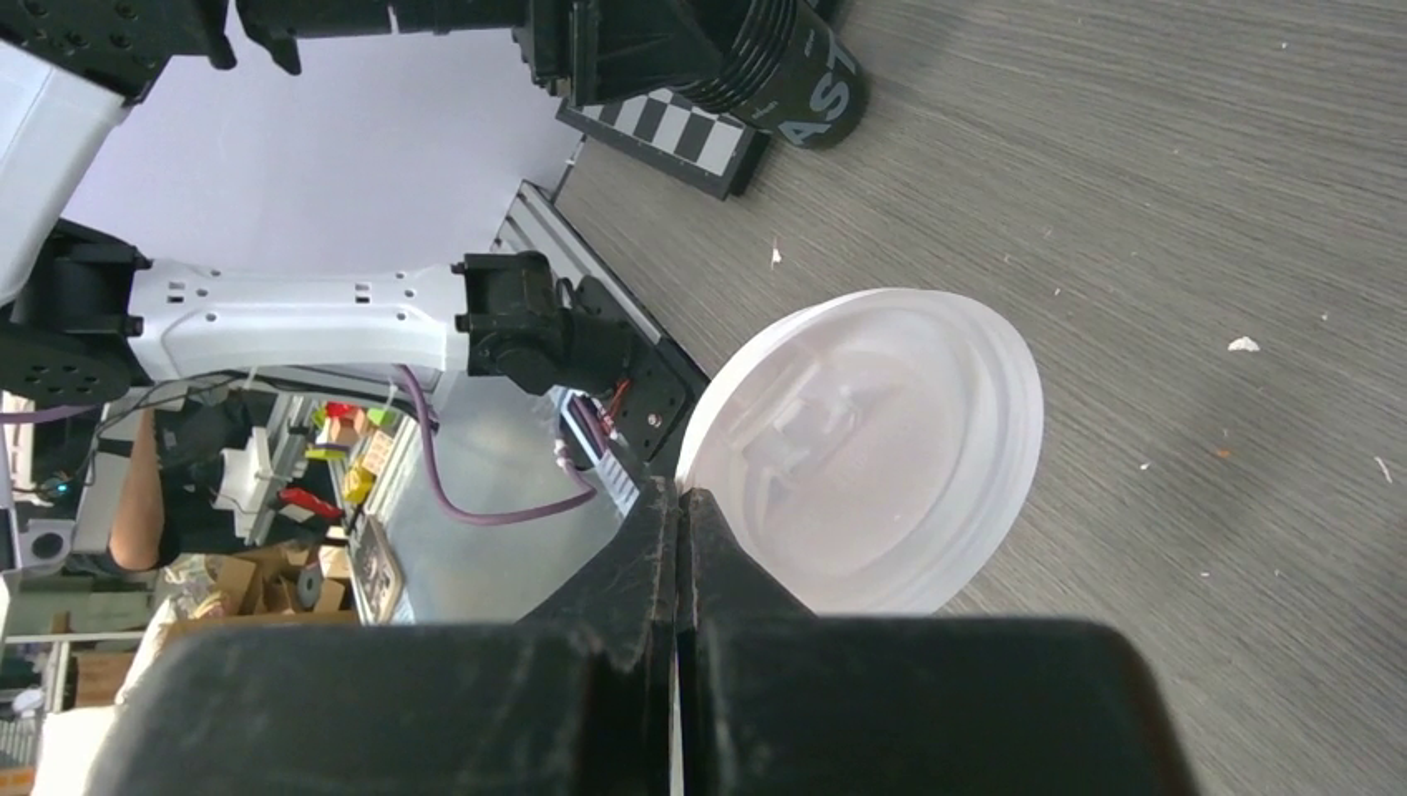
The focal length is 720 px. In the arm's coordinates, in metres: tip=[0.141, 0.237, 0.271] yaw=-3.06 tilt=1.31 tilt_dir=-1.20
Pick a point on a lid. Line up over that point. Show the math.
Lid: pixel (861, 448)
Going straight down, the gripper lands at: (1100, 567)
Error right in the picture ≈ 0.022 m (as if seen from straight overhead; perspective puts the point's pixel left of the landing spot)
Error up in the picture ≈ 0.011 m
Picture right, in the arm's axes = (cos(yaw), sin(yaw)) = (cos(-3.06), sin(-3.06)) = (-0.997, -0.082)
Picture up, in the arm's axes = (-sin(yaw), cos(yaw)) = (0.082, -0.997)
Move = error right * picture right + error up * picture up = 0.022 * (-0.997, -0.082) + 0.011 * (0.082, -0.997) = (-0.021, -0.013) m
Goal = tip + move = (0.141, 0.237) + (-0.021, -0.013) = (0.120, 0.224) m
Length of the move = sqrt((-0.021)^2 + (-0.013)^2) = 0.025 m
Lined up before moving (within 0.02 m)? 0.025 >= 0.02, so no
